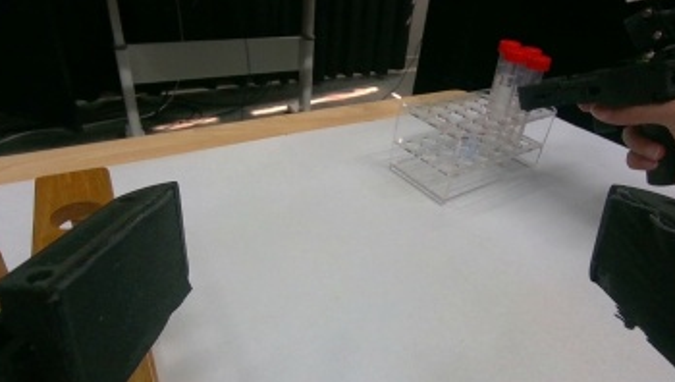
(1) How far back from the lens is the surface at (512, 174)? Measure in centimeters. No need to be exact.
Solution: 46
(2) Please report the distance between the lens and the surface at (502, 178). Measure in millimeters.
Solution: 445
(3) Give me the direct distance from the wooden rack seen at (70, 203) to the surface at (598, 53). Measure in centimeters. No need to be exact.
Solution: 123
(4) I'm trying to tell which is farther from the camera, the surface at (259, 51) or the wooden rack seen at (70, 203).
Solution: surface at (259, 51)
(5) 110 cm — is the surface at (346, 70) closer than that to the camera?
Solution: no
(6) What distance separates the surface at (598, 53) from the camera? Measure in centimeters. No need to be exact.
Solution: 105
